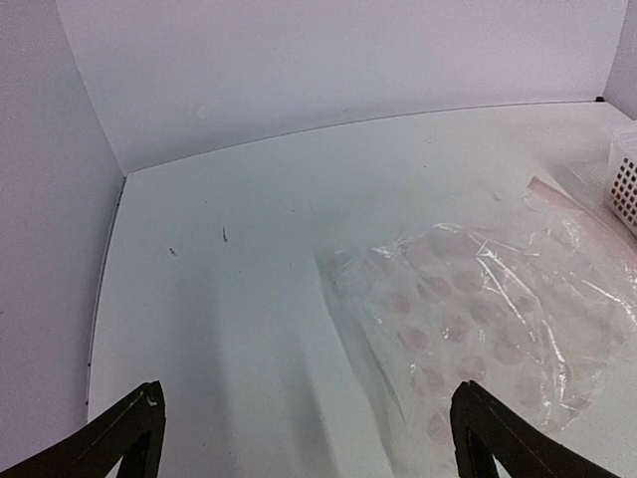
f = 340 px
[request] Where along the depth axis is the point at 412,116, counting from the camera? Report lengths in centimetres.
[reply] about 52.4cm
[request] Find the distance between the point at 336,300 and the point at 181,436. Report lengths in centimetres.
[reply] about 18.1cm
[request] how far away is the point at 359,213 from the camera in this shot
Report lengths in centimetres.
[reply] about 38.0cm
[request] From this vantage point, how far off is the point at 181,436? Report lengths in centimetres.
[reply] about 22.6cm
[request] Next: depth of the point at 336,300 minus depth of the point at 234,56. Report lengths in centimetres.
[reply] about -12.3cm
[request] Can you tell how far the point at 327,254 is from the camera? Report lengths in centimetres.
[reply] about 34.3cm
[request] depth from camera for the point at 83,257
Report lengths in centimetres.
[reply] about 32.9cm
